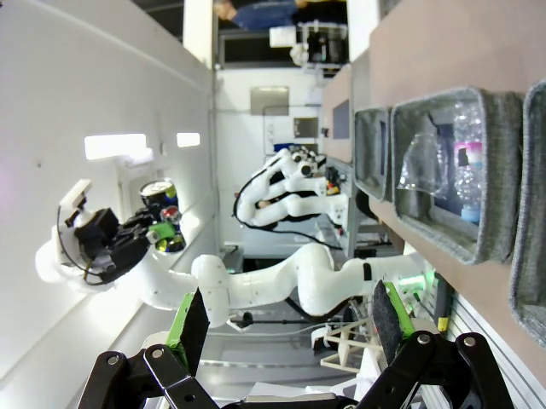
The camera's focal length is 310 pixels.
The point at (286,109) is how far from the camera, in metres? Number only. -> 6.19
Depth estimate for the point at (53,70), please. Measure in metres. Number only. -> 1.57
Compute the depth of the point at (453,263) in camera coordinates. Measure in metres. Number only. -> 0.49
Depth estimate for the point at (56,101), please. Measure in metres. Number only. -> 1.66
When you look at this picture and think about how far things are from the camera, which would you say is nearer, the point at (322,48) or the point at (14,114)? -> point at (14,114)
